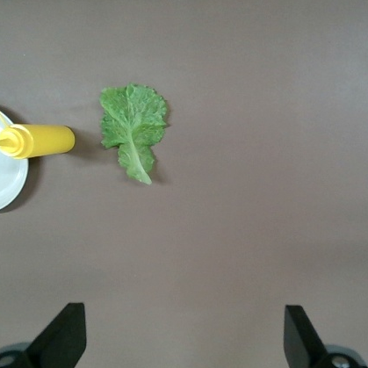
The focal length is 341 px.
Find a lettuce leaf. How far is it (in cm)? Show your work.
Location: (133, 129)
Endpoints: (133, 84), (133, 178)
Apparent size = 178 - 84 = 94 px
Physical size ≈ 15.8 cm
Distance = focal length × physical size / apparent size = 341 × 15.8 / 94 = 57.3 cm
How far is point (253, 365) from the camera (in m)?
0.648
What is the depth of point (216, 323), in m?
0.637
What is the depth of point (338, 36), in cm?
55.0
